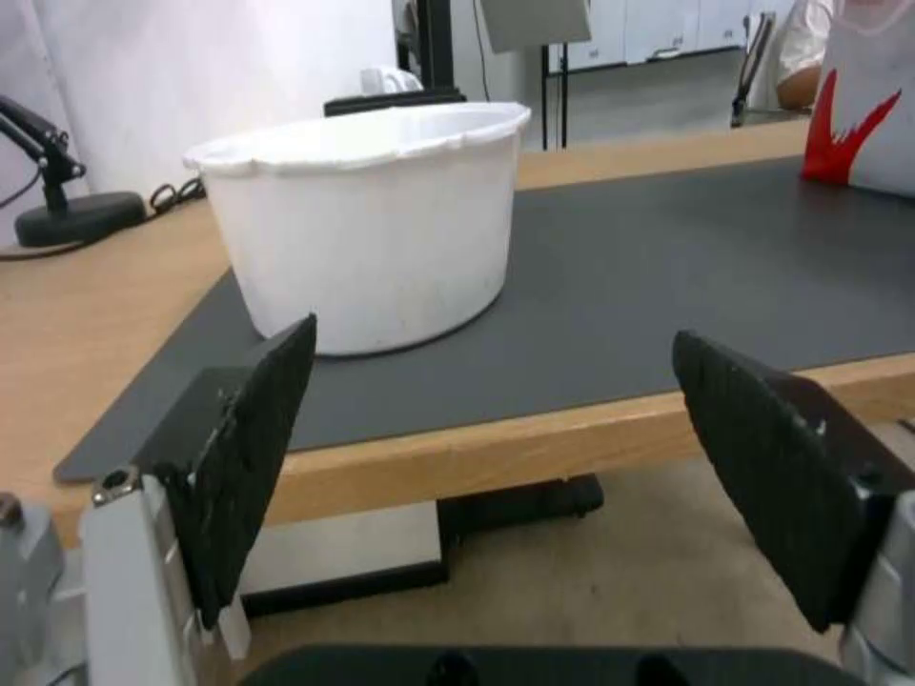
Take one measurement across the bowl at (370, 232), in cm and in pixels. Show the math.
True size ≈ 18.5 cm
Edge pixels: (228, 252), (511, 213)
Size in the image = √((511 − 228)² + (252 − 213)²) = 286 px
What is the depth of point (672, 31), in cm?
286.9
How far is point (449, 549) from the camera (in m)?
1.215
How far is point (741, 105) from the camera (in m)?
2.127
